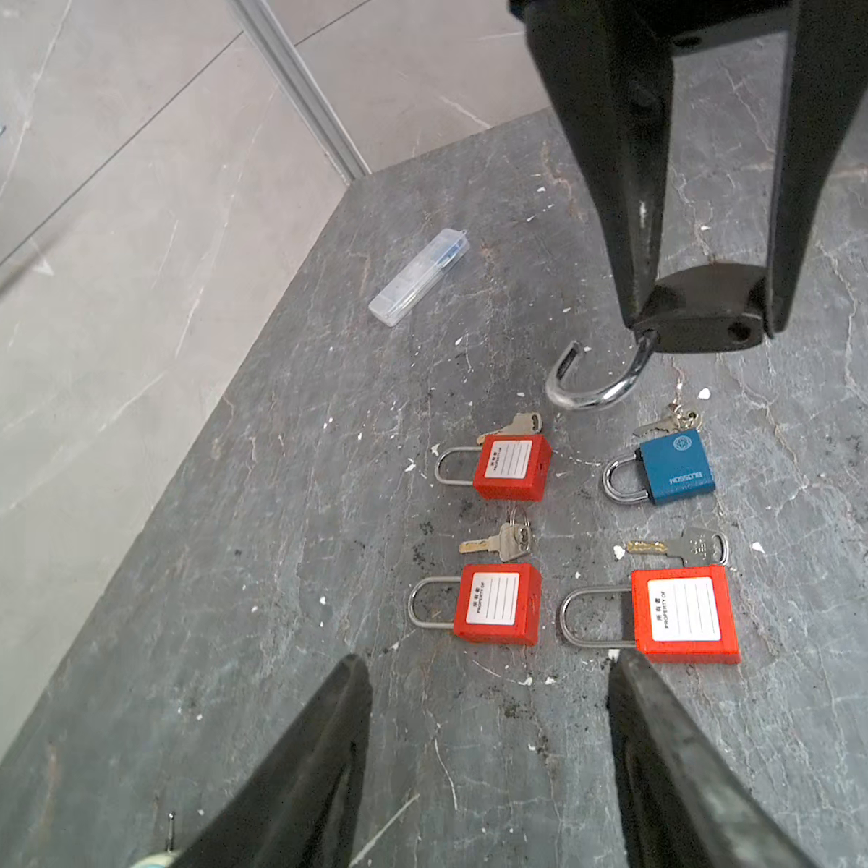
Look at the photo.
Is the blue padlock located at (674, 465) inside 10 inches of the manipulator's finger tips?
yes
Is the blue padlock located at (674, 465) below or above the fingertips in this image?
The blue padlock located at (674, 465) appears above the fingertips in the image.
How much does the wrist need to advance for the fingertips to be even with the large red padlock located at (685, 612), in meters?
Approx. 0.106 meters.
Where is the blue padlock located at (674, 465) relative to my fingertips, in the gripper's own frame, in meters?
It's 0.111 meters to the right, 0.066 meters down and 0.178 meters forward.
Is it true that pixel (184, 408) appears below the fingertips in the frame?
No.
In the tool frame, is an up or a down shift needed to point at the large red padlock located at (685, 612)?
It's down in the gripper's frame.
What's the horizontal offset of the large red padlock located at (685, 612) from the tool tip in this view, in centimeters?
Maybe 9.7 centimeters to the right.
